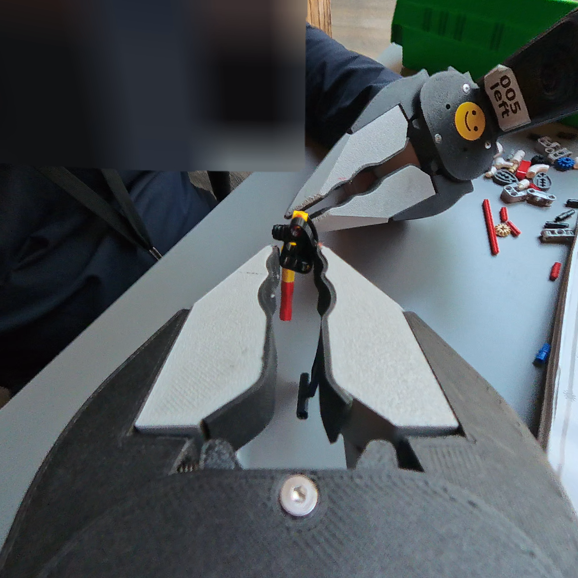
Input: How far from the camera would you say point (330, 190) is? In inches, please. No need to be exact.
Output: approx. 7 inches
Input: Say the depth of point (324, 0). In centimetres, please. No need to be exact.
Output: approx. 82 centimetres
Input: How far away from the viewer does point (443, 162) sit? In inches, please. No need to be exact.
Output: approx. 8 inches
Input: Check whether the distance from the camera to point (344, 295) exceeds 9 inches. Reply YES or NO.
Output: NO
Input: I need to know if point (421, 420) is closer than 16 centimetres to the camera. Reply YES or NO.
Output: YES
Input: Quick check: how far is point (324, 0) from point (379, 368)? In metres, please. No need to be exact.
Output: approx. 1.09 metres
